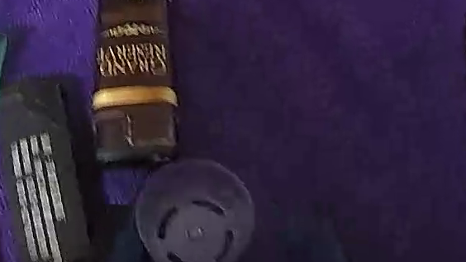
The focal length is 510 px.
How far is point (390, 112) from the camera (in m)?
0.15
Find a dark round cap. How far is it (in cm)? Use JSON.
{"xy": [193, 221], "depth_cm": 11.5}
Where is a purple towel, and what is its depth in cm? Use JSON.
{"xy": [303, 45], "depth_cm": 15.7}
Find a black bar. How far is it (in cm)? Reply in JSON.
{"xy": [45, 169], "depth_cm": 12.2}
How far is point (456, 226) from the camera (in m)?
0.13
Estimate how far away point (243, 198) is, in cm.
11.8
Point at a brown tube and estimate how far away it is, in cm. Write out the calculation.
Position in the image: (134, 45)
Edge pixels: (95, 53), (169, 51)
Size in the image = √((169 - 95)² + (53 - 51)²) = 74 px
True size ≈ 2.1 cm
Depth = focal length × true size / size in the image = 510 × 2.1 / 74 = 14.5 cm
